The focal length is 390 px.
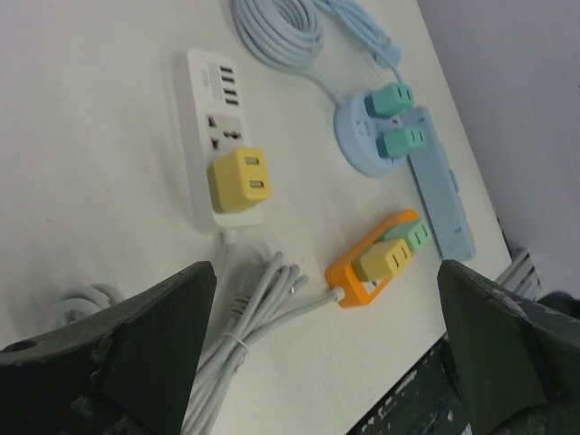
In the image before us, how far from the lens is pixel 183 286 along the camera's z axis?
0.121 m

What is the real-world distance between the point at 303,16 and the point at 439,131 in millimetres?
316

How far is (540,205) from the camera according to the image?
71.5 cm

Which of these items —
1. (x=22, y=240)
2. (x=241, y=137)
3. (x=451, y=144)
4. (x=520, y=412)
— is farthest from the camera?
(x=451, y=144)

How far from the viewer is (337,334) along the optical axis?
1.309 ft

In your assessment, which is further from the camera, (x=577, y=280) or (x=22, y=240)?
(x=577, y=280)

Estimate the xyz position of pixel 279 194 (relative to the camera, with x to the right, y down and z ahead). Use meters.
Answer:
(-0.009, -0.023, 0.398)

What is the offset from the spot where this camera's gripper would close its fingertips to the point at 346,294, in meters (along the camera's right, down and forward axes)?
(0.045, 0.059, 0.249)

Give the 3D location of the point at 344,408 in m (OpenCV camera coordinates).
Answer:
(0.055, 0.189, 0.383)

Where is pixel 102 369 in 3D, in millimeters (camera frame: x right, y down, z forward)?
(-36, 30, 80)

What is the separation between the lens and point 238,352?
0.972ft

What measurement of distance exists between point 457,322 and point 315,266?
0.285 m

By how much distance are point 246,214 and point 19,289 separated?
157mm

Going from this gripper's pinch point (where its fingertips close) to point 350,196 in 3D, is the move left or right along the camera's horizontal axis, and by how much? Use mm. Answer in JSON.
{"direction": "right", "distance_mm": 59}

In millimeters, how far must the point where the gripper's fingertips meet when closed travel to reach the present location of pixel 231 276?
209

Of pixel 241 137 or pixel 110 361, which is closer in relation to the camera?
pixel 110 361

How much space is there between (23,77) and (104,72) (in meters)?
0.054

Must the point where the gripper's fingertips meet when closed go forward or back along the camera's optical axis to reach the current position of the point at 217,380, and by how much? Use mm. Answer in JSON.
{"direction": "forward", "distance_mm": 148}

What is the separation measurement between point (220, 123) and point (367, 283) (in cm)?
21.1

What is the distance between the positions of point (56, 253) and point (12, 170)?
5.9cm

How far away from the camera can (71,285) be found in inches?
10.78

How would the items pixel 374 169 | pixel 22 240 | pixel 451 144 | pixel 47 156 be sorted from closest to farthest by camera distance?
pixel 22 240 < pixel 47 156 < pixel 374 169 < pixel 451 144

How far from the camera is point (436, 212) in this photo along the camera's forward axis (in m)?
0.536

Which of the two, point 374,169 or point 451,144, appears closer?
point 374,169

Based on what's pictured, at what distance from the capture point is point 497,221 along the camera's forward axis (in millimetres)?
693

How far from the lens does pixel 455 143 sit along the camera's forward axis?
2.167 feet

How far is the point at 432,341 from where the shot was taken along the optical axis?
0.491 meters
